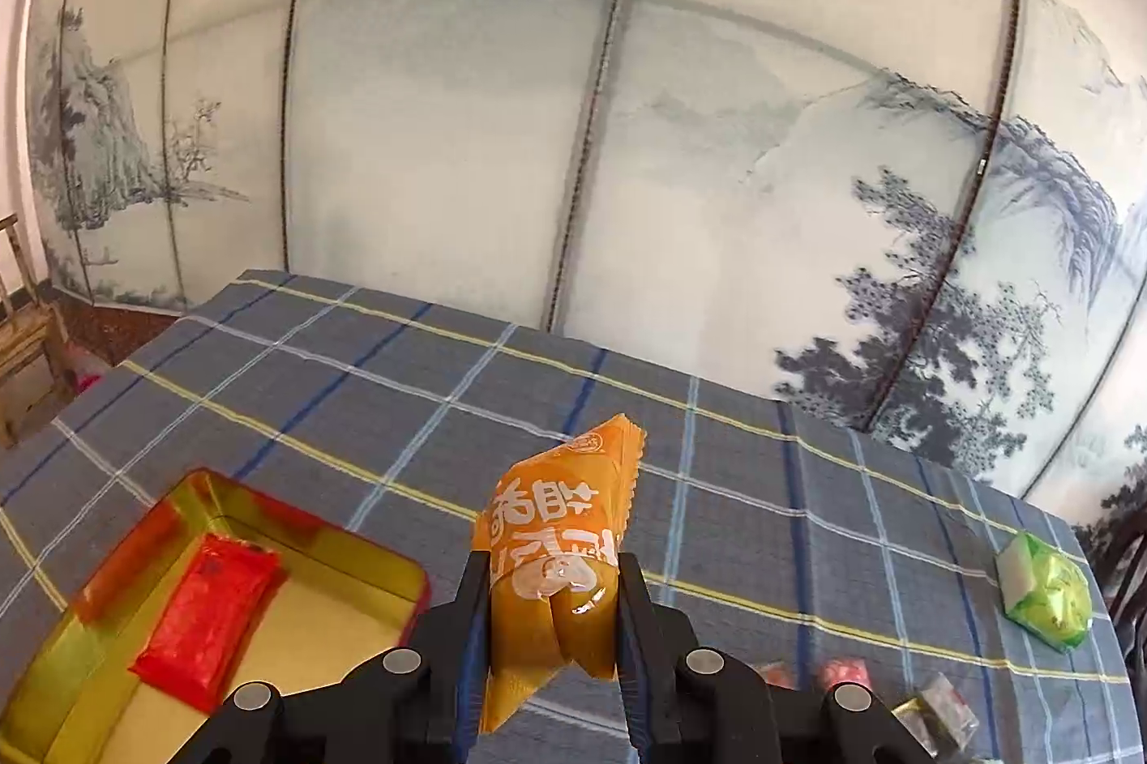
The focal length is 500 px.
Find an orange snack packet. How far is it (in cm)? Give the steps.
Pixel: (554, 526)
Endpoints: (491, 565), (617, 581)
Apparent size = √((617 - 491)² + (581 - 565)²) = 127 px
Real size ≈ 2.6 cm
Distance from the camera = focal length × real size / apparent size = 500 × 2.6 / 127 = 10.2 cm
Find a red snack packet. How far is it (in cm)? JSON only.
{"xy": [189, 654], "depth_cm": 20.0}
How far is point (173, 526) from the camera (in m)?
0.24
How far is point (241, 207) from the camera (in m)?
0.74
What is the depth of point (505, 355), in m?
0.50
